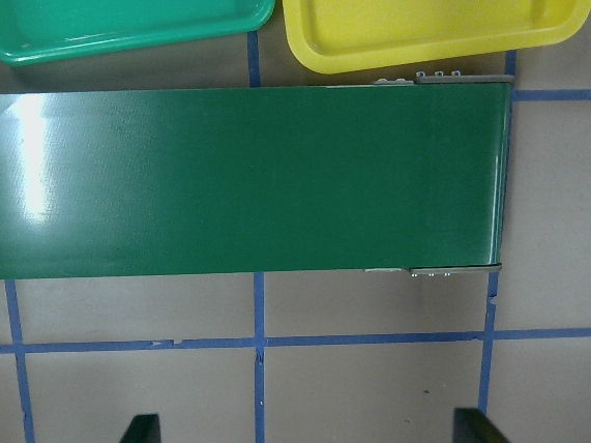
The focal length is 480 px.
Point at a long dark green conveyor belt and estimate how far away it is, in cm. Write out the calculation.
Pixel: (179, 181)
Opposite edges: (220, 89), (224, 271)
Size in the image = √((224 − 220)² + (271 − 89)²) = 182 px
True size ≈ 14.7 cm
Depth = focal length × true size / size in the image = 480 × 14.7 / 182 = 38.8 cm
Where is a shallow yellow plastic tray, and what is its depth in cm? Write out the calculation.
Pixel: (333, 35)
Opposite edges: (287, 36), (568, 36)
Size in the image = 568 − 287 = 281 px
True size ≈ 24.3 cm
Depth = focal length × true size / size in the image = 480 × 24.3 / 281 = 41.5 cm
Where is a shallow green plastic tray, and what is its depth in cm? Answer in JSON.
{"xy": [25, 31], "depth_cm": 42.6}
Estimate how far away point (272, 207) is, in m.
0.40
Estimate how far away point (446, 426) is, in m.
0.52
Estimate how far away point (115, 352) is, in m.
0.49
